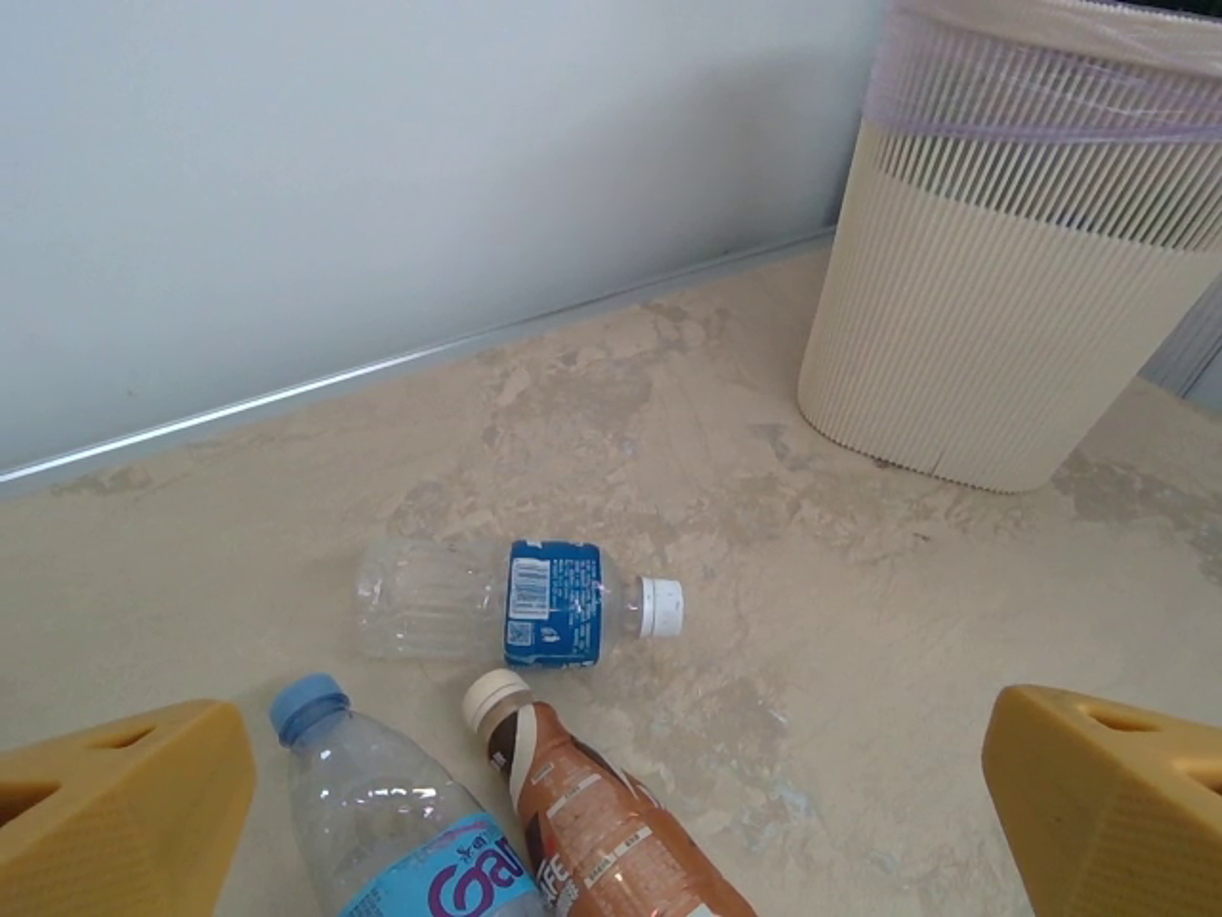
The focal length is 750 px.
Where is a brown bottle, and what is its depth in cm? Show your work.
Position in the image: (608, 851)
Edges: (533, 869), (636, 781)
Span in pixels = sqrt((636 - 533)**2 + (869 - 781)**2) = 135 px
True span ~ 5.2 cm
Distance = focal length * true span / span in pixels = 750 * 5.2 / 135 = 28.9 cm
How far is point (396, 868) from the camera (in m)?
0.27
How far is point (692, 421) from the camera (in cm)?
56.5
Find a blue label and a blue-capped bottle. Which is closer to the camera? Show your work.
Blue label: pixel (554, 616), depth ~ 35.3 cm
Blue-capped bottle: pixel (396, 841), depth ~ 28.1 cm
Comparison: 28.1 < 35.3
Closer to the camera: blue-capped bottle
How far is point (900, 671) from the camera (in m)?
0.41
